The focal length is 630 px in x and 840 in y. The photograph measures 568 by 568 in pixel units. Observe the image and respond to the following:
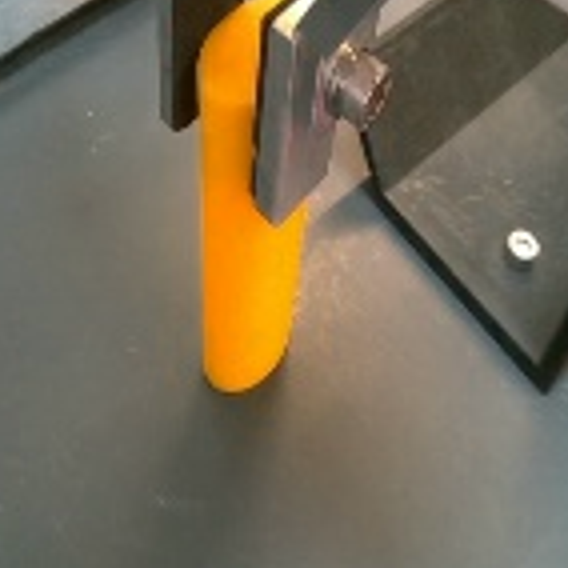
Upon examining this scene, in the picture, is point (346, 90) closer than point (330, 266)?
Yes

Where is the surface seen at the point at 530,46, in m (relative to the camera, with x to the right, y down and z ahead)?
(0.104, -0.076, 0.280)

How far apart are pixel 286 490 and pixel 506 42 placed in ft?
0.559

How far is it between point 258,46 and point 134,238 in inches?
4.33

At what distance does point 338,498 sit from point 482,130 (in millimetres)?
132

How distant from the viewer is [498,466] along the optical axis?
0.685 feet

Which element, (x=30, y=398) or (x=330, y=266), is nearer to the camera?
(x=30, y=398)

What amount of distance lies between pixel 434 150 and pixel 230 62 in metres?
0.134

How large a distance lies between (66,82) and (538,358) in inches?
8.35

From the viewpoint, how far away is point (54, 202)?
246mm

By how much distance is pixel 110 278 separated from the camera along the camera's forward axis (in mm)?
231

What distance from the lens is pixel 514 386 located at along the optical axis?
22.2 centimetres

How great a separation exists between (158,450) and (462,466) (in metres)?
0.097

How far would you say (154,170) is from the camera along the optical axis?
0.842ft

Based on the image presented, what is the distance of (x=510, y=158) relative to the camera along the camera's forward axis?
0.259m

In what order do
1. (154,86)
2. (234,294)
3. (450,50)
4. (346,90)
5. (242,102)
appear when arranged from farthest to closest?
1. (154,86)
2. (450,50)
3. (234,294)
4. (242,102)
5. (346,90)

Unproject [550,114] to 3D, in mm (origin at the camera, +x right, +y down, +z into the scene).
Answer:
(108, -53, 271)

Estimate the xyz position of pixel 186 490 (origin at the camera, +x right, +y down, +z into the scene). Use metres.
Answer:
(-0.031, 0.049, 0.198)

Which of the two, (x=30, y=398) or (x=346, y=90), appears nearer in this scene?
(x=346, y=90)

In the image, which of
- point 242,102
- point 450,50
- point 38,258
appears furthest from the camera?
point 450,50

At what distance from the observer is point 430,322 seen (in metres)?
0.231

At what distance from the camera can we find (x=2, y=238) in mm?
237

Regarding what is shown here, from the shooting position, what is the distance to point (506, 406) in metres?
0.218
